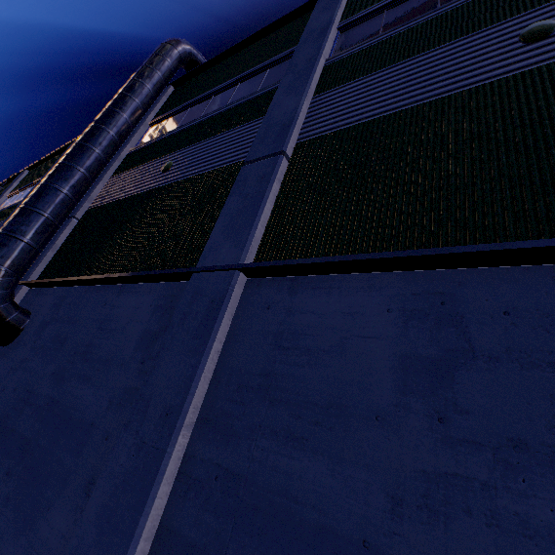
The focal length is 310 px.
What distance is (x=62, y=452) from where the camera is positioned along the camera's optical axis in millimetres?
4544

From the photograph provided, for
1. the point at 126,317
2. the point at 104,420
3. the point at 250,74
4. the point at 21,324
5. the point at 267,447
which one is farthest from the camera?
the point at 250,74

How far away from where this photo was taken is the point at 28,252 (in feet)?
25.5

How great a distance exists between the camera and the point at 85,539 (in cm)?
332

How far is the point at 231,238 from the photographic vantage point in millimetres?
4911

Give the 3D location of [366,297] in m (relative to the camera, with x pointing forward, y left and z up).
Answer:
(3.42, -0.97, -0.21)

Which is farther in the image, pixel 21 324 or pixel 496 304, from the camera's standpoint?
pixel 21 324

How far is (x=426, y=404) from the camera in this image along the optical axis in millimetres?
2607

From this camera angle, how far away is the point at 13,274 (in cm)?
752

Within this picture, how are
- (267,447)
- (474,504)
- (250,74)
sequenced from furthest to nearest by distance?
(250,74), (267,447), (474,504)

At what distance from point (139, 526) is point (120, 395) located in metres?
1.89

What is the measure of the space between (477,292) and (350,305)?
120 cm

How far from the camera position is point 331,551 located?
2415 millimetres

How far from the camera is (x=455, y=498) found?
222 cm

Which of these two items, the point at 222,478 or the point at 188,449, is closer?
the point at 222,478

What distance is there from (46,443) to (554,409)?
6.31 meters

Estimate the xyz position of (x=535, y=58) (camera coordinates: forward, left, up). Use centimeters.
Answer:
(402, -337, 287)

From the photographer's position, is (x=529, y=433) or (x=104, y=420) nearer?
(x=529, y=433)

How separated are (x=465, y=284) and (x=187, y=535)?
3.57 meters

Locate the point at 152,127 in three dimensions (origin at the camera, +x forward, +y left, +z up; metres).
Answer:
(12.32, 4.95, 5.98)

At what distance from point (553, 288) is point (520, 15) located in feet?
15.5

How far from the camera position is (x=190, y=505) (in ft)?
10.4

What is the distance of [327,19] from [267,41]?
3.05 m
